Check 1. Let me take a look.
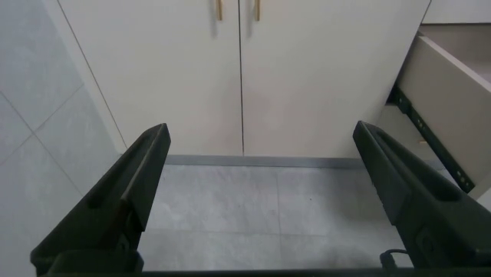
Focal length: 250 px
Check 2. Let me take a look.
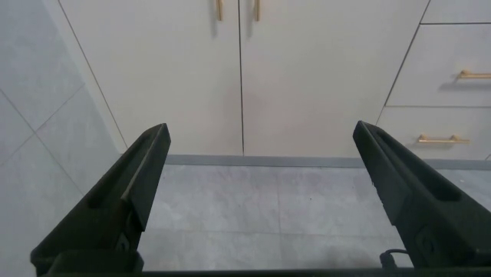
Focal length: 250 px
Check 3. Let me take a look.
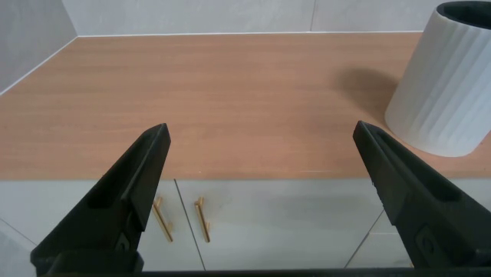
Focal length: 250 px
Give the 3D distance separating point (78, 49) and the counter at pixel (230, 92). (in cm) 54.1
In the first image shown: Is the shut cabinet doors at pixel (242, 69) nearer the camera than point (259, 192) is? yes
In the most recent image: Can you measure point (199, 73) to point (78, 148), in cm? 32.3
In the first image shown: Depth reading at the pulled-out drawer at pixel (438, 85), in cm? 54.1
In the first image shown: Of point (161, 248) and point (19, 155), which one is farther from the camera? point (161, 248)
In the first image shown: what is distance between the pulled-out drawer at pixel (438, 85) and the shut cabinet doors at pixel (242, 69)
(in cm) 45.3
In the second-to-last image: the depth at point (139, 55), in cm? 64.1
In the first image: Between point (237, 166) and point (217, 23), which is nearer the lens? point (217, 23)
